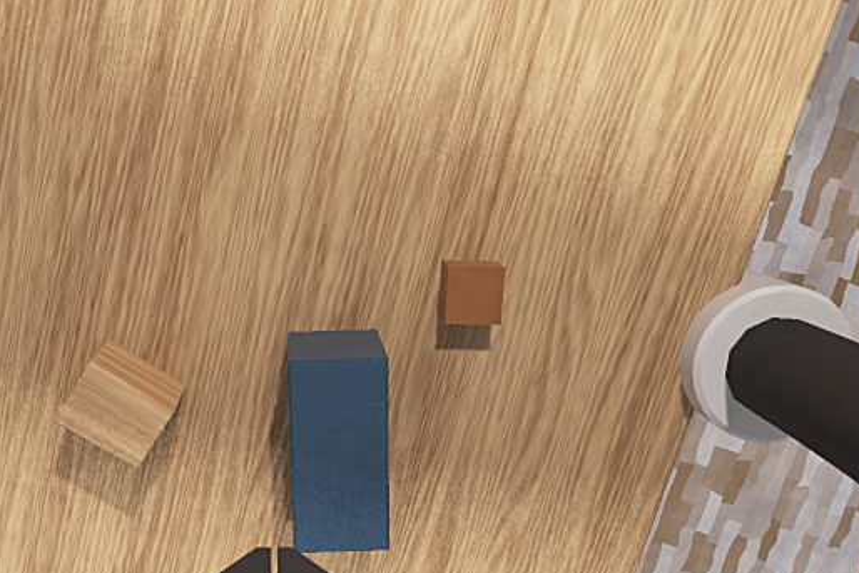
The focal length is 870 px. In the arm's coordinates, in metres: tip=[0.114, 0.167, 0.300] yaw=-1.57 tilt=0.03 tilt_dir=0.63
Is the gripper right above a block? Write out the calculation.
Block: at (340, 440)
Where the gripper would land: (286, 251)
Error right in the image ≈ 0.027 m
Error up in the image ≈ -0.086 m
Image right, in the arm's axes = (cos(yaw), sin(yaw)) = (cos(-1.57), sin(-1.57)) = (0.001, -1.000)
Image up, in the arm's axes = (-sin(yaw), cos(yaw)) = (1.000, 0.001)
Move = error right × image right + error up × image up = 0.027 × (0.001, -1.000) + (-0.086) × (1.000, 0.001) = (-0.086, -0.027) m
Goal = tip + move = (0.114, 0.167) + (-0.086, -0.027) = (0.028, 0.140) m
Distance to move = √((-0.086)² + (-0.027)²) = 0.090 m
Lined up (within 0.02 m)? 0.090 ≥ 0.02, so no
